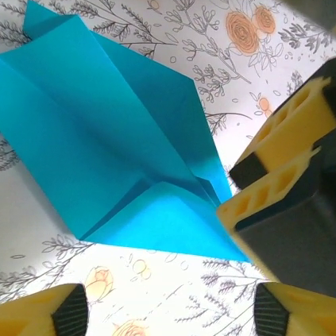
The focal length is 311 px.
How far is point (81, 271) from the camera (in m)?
0.164
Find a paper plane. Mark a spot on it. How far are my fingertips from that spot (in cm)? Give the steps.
Where the fingertips would meet: pixel (170, 297), depth ≈ 9.4 cm
Paper plane: pixel (98, 144), depth ≈ 17.2 cm
Ahead = object depth - fingertip depth = 17.2 - 9.4 = 7.8 cm
Right of the fingertips ≈ -3.8 cm
Down from the fingertips ≈ -5.6 cm
Total distance = √(ahead² + right² + down²) = √(7.8² + (-3.8)² + (-5.6)²) = 10.3 cm
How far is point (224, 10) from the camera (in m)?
0.260
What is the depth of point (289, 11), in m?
0.316
